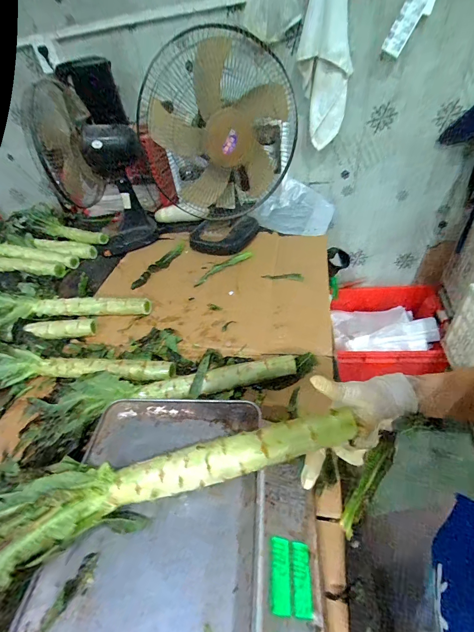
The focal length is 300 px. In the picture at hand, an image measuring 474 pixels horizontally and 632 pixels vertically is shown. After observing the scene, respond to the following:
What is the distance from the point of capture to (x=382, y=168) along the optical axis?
98.9 cm

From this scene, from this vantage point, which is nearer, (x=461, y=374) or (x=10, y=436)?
(x=461, y=374)

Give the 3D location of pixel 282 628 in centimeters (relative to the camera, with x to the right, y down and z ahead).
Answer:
(4.8, 32.7, 31.8)

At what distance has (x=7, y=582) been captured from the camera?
0.280m

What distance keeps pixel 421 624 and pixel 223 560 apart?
0.215m

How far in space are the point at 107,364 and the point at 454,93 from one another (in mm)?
988

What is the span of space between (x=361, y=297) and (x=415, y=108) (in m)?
0.867

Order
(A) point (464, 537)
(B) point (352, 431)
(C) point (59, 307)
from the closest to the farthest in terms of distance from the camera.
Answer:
1. (A) point (464, 537)
2. (B) point (352, 431)
3. (C) point (59, 307)

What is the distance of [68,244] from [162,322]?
1.462ft

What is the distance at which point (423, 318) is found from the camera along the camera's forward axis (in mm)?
1257

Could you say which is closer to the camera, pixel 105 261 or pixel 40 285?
pixel 40 285

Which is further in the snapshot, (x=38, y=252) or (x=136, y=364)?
(x=38, y=252)

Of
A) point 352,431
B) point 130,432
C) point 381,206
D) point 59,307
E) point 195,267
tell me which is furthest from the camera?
point 381,206

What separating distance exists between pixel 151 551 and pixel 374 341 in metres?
1.186

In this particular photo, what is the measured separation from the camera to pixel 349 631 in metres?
0.355

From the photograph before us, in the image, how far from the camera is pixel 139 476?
0.344 metres

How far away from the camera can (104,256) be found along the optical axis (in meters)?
0.919

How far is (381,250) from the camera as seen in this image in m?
1.254

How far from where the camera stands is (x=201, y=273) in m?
0.858

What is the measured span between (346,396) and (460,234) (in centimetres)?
107.0

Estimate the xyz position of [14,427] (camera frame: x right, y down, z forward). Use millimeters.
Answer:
(-422, 211, 575)

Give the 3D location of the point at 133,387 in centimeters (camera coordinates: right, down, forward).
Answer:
(-19.7, 13.5, 57.6)

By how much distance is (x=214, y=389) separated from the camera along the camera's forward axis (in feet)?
1.889
